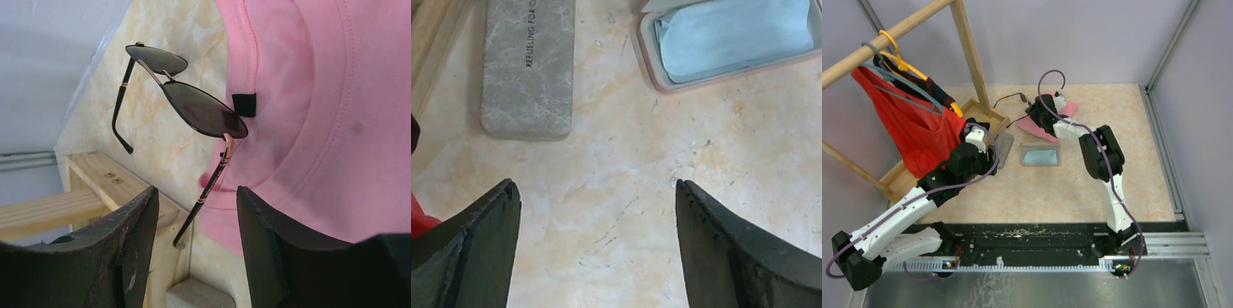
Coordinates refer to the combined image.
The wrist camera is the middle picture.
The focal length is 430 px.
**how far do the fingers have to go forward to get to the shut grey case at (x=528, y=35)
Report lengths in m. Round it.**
approximately 0.18m

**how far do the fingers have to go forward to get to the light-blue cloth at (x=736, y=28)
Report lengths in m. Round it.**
approximately 0.22m

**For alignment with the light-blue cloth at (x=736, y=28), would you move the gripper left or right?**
right

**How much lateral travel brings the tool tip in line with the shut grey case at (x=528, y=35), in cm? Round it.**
left 5cm

